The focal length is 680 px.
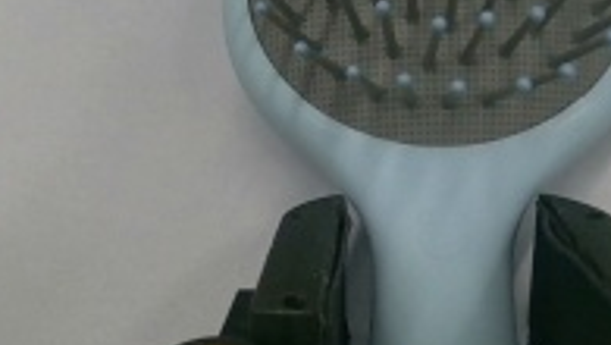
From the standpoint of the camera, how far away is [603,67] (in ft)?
0.311

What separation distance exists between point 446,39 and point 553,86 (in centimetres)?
1.7

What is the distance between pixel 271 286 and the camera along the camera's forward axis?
78 mm

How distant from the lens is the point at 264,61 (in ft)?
0.338

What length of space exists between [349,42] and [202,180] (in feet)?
0.136

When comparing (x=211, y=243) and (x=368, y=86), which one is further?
(x=211, y=243)

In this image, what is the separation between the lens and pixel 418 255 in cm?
9.0

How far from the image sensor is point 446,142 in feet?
0.312

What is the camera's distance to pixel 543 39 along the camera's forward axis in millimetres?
95

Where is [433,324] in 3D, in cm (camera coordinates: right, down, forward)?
(1.7, 2.0, 8.5)

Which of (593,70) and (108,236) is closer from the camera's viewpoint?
(593,70)

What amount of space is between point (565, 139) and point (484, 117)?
12 millimetres

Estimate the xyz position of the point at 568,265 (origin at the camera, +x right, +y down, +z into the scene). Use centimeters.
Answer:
(3.2, 1.1, 7.9)

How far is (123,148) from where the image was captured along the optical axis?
131 millimetres

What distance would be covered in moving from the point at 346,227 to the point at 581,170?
0.041m

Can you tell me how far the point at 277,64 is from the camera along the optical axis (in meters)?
0.102

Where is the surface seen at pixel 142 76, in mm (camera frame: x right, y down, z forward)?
(-31, -18, 136)

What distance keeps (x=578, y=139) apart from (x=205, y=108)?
0.068 meters

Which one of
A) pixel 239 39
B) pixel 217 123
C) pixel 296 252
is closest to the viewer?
pixel 296 252

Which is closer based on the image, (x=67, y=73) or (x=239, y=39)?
(x=239, y=39)

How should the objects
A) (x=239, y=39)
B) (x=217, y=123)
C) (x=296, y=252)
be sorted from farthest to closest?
(x=217, y=123)
(x=239, y=39)
(x=296, y=252)

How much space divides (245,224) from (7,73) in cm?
5.9

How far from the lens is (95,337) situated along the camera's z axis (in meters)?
0.118
